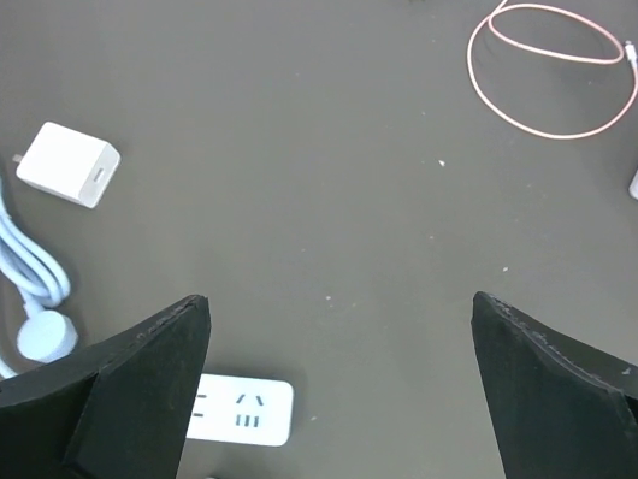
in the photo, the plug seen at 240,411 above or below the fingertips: Below
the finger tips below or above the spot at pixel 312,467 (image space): Above
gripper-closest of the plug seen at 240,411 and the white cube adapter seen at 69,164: The plug
